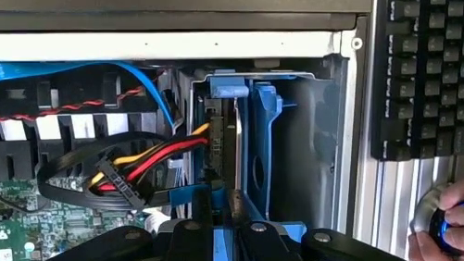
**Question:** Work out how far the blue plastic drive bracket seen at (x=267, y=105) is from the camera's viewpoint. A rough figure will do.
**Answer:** 19 cm

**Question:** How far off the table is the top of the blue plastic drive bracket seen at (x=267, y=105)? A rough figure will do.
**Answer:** 15 cm

